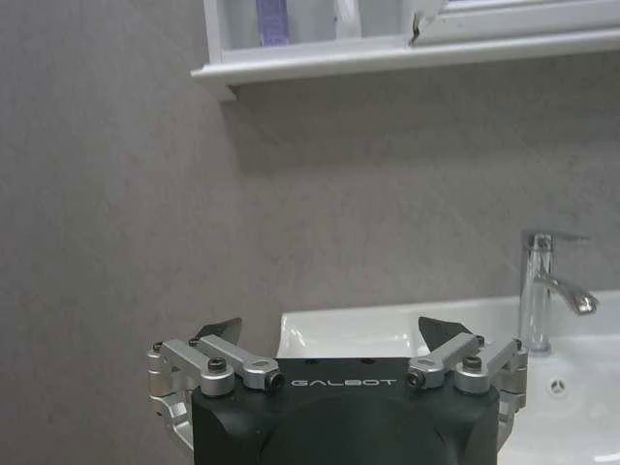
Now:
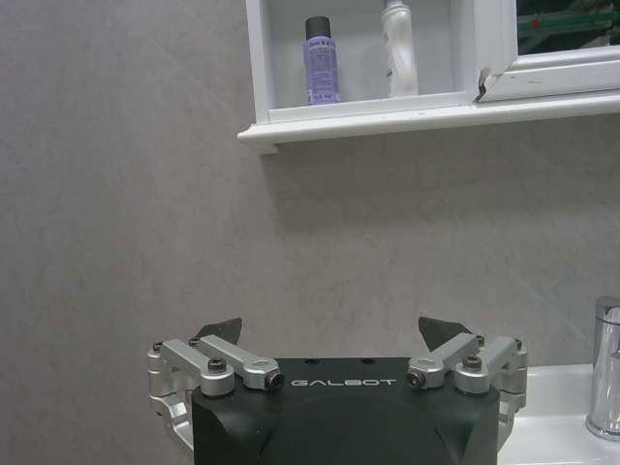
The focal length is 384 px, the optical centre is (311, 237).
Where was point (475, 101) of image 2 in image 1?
[410, 43]
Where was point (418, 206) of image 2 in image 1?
[366, 151]
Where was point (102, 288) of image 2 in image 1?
[68, 232]
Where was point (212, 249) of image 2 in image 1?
[174, 193]
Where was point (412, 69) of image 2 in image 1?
[355, 14]
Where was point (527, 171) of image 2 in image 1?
[466, 118]
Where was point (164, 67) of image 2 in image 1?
[124, 16]
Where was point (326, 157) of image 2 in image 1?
[281, 104]
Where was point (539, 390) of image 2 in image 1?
[475, 319]
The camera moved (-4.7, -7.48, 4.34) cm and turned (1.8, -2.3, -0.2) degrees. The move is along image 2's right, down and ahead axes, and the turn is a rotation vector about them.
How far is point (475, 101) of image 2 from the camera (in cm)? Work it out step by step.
In image 1: (410, 43)
Lens distortion: small
With the camera's turn undone = (410, 43) rotated by (-1.8, 2.3, 0.2) degrees = (426, 56)
Parallax in x = 426 − 475 = -49 px
Pixels from centre = 426 − 311 = 115 px
Depth = (focal length × move right − pixels from centre × move ahead) ÷ parallax = (384 × (-4.7) − 115 × 4.34) ÷ (-49) = (-1804.8 − 499.1) ÷ (-49) = -2303.9 ÷ (-49) = 47.0 cm
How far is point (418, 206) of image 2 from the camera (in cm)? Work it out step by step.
In image 1: (366, 151)
Lens distortion: small
With the camera's turn undone = (366, 151) rotated by (-1.8, 2.3, 0.2) degrees = (382, 163)
Parallax in y = 163 − 206 = -43 px
Pixels from centre = 163 − 237 = -74 px
Depth = (focal length × move down − pixels from centre × move ahead) ÷ parallax = (384 × (-7.48) − (-74) × 4.34) ÷ (-43) = (-2872.32 − (-321.16)) ÷ (-43) = -2551.16 ÷ (-43) = 59.3 cm
